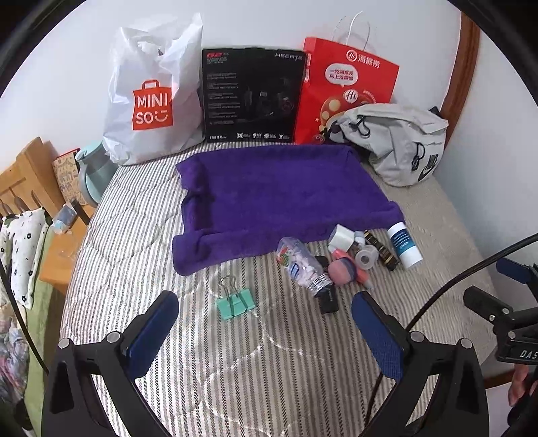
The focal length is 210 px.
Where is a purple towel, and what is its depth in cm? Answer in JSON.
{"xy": [249, 198], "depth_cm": 34.3}
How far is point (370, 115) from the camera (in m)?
0.327
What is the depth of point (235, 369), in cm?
19.2
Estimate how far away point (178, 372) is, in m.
0.182
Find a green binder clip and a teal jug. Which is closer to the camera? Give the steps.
Green binder clip: pixel (236, 302), depth ≈ 23.1 cm
Teal jug: pixel (96, 173), depth ≈ 37.9 cm
Compare the depths: 23.1 < 37.9
Closer: green binder clip
